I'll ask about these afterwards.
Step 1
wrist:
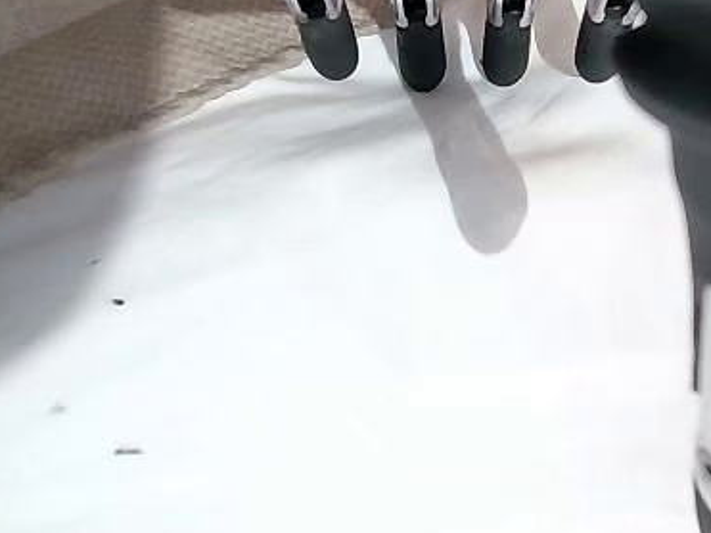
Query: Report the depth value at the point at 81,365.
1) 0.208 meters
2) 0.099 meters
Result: 1)
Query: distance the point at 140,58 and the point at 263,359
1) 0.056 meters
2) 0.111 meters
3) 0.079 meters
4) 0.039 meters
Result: 2)
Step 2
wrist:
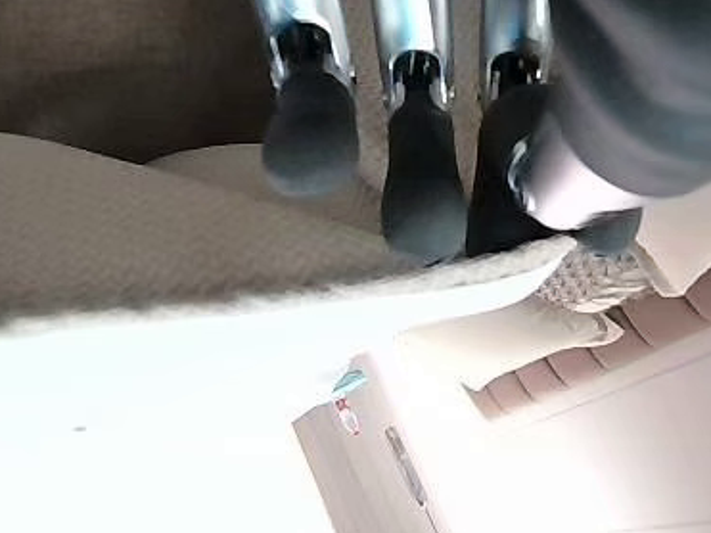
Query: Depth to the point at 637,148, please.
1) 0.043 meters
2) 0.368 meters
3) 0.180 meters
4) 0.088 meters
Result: 4)
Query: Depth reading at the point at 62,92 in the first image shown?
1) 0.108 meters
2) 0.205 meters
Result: 2)
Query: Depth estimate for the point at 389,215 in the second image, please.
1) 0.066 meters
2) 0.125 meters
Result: 2)
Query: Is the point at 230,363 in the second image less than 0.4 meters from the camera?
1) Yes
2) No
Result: 1)
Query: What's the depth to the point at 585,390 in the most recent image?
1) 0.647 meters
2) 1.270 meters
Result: 2)
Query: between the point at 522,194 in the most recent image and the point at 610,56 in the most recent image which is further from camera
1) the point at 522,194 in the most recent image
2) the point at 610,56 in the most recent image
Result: 1)
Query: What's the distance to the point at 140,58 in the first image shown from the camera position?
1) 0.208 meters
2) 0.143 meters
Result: 1)
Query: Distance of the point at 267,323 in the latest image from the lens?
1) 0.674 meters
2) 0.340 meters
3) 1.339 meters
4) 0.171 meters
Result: 4)
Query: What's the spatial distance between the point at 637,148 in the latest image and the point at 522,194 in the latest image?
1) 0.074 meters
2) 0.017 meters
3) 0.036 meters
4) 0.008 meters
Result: 3)
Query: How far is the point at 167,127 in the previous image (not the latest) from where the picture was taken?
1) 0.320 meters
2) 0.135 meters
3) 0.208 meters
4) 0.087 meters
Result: 3)
